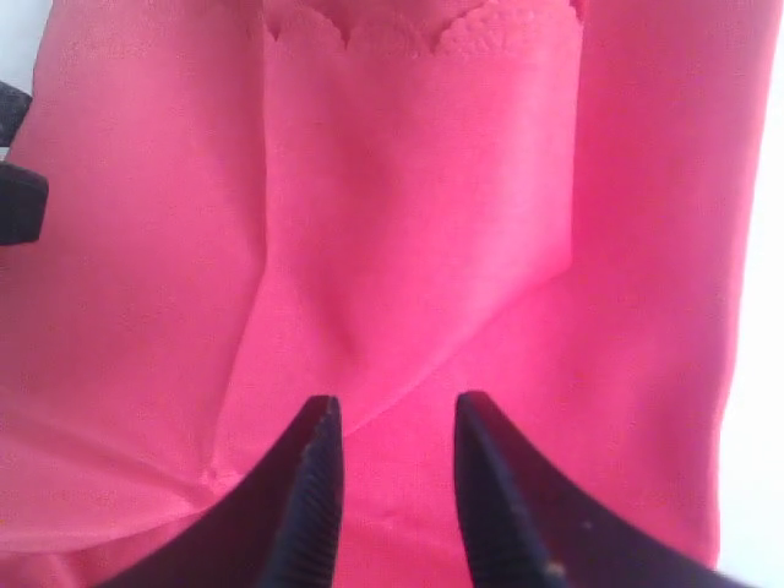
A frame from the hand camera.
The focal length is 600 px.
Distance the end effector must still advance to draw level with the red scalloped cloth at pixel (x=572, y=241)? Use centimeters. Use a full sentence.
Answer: The forward distance from the fingertips along the gripper's axis to the red scalloped cloth at pixel (x=572, y=241) is 9.4 cm.
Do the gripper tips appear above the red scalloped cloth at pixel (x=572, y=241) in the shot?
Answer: No.
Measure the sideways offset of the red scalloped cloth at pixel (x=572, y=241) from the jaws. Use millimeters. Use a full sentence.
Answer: The left/right gap between the gripper fingers and the red scalloped cloth at pixel (x=572, y=241) measures 62 mm right.
